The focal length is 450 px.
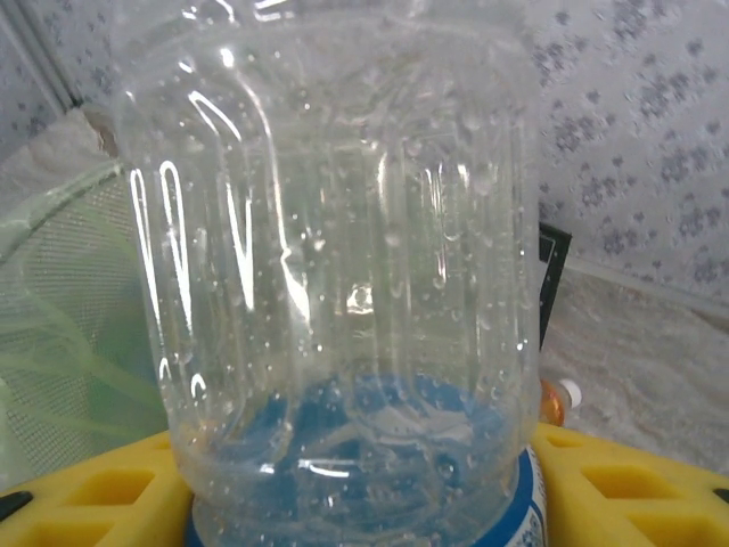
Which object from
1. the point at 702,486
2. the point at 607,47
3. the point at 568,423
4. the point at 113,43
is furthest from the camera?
the point at 113,43

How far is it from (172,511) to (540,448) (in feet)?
0.195

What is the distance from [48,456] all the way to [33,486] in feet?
0.727

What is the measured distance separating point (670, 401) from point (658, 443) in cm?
5.5

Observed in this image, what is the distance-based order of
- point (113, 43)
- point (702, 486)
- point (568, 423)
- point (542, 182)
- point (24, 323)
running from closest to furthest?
point (702, 486) → point (24, 323) → point (568, 423) → point (542, 182) → point (113, 43)

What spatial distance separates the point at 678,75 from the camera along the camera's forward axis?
0.408 meters

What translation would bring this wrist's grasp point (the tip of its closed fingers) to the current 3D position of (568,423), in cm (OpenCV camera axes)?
(21.5, 12.3, 37.7)

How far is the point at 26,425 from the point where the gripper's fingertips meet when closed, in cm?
21.7

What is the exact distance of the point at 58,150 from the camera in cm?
66.4

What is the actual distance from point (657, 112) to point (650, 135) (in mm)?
26

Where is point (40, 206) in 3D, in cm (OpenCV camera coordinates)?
(-17.5, -3.6, 23.7)

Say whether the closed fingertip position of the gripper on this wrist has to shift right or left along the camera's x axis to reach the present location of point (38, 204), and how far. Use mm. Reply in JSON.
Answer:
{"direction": "left", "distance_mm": 177}

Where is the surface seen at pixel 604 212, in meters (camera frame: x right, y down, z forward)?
(0.297, -0.077, 0.550)

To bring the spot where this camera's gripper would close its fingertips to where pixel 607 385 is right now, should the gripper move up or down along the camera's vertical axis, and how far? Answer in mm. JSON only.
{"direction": "down", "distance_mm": 90}

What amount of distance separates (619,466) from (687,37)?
46.0cm

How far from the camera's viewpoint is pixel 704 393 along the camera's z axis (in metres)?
0.497

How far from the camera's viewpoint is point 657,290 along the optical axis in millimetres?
584

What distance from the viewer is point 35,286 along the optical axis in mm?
236

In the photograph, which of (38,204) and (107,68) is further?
(107,68)

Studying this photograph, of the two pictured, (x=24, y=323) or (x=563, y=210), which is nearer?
(x=24, y=323)

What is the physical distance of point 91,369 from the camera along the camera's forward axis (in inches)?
11.23

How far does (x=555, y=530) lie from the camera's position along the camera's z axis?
68mm

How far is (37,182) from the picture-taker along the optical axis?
62.4 cm

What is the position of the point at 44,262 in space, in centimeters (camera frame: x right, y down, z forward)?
(-17.5, -0.6, 24.0)

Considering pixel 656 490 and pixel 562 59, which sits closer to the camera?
pixel 656 490

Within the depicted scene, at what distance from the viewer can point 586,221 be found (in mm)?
571

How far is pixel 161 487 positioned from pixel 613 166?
55.6cm
